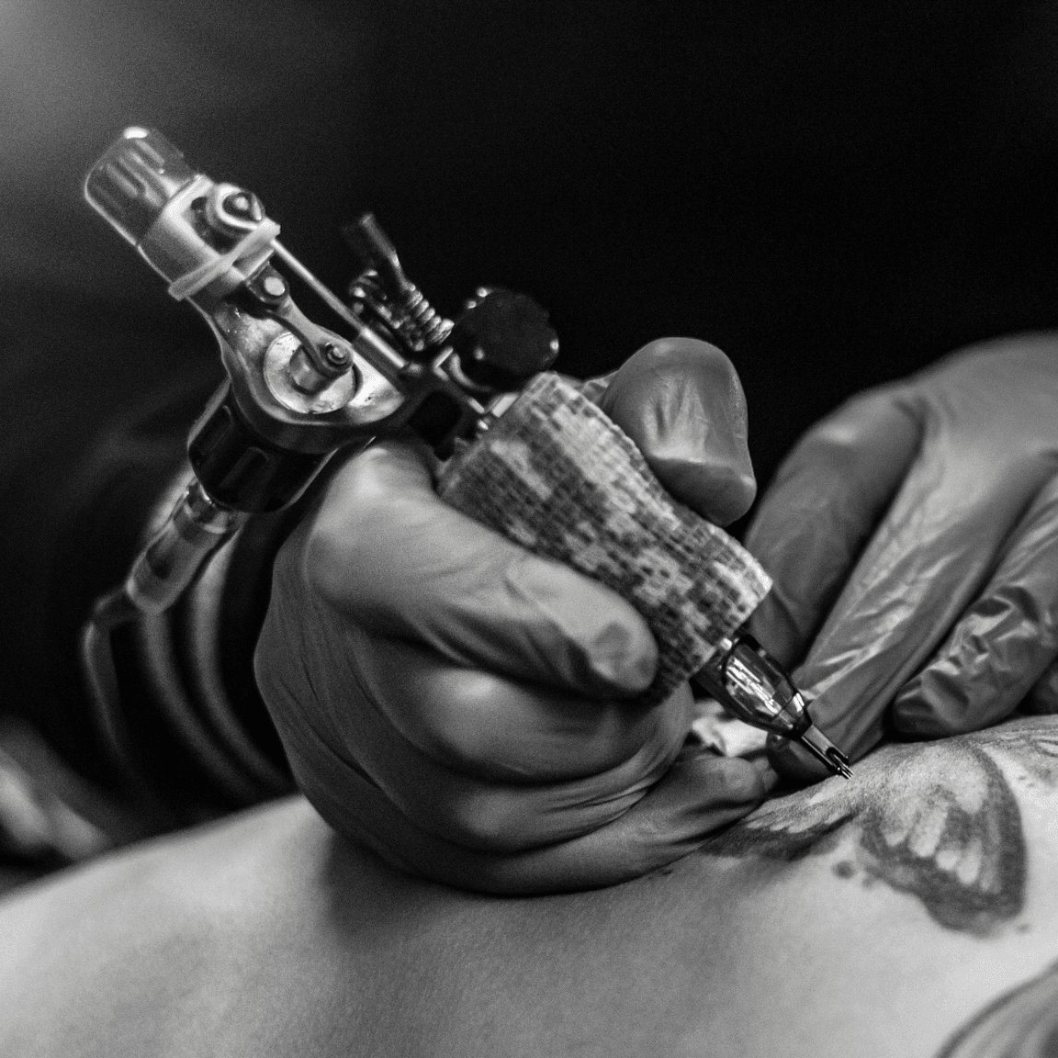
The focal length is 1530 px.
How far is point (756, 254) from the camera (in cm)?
46.8
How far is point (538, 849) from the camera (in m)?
0.287
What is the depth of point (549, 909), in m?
0.286
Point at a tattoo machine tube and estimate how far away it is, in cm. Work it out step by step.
Location: (631, 547)
Endpoints: (501, 418), (846, 762)
Span in pixels = √((846 − 501)² + (762 − 418)²) = 487 px
Physical span ≈ 8.2 cm
Distance from the camera = focal length × physical span ÷ span in pixels = 1530 × 8.2 ÷ 487 = 25.8 cm
